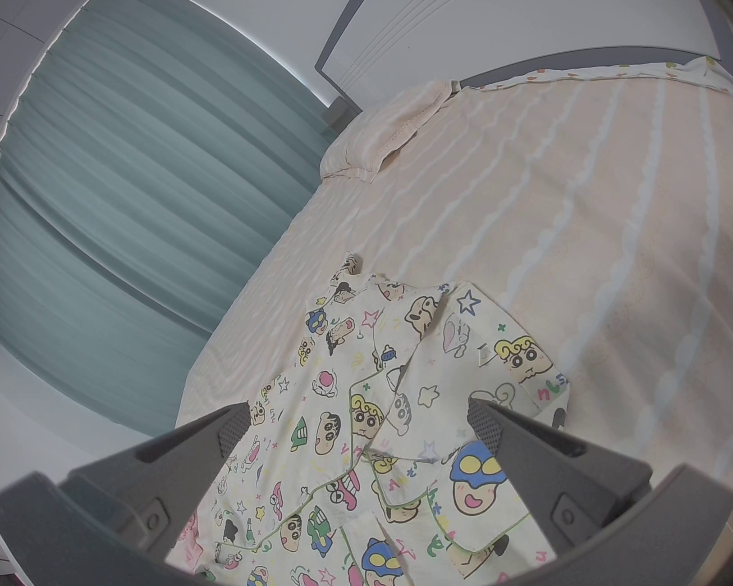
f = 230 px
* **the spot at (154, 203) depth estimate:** 104 centimetres
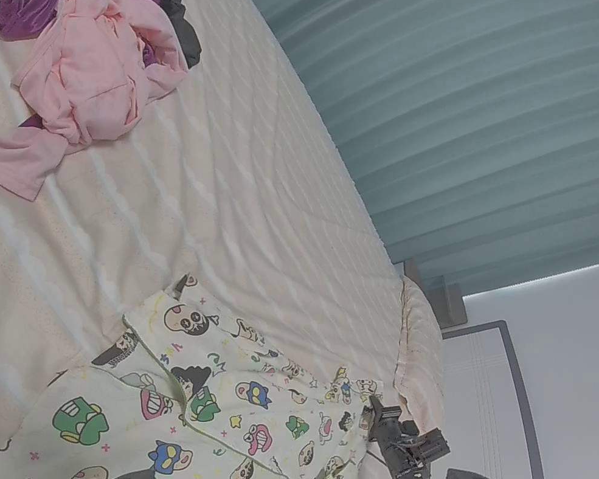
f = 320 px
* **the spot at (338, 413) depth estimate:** 56 centimetres
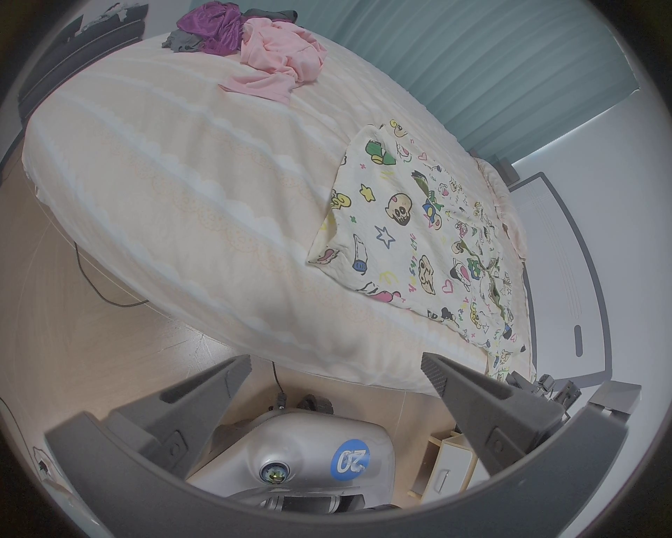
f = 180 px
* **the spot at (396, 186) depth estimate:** 22 centimetres
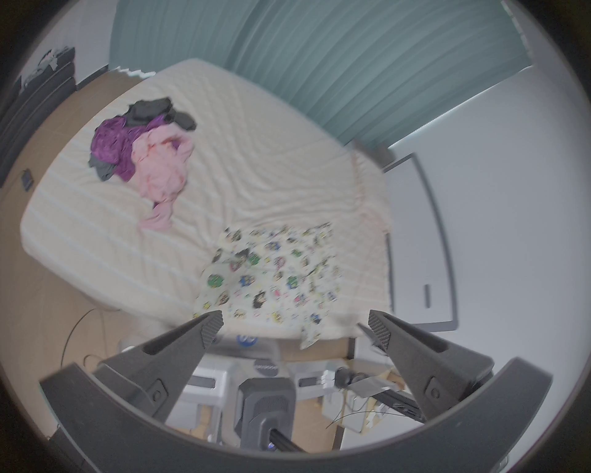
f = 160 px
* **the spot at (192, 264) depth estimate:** 43 centimetres
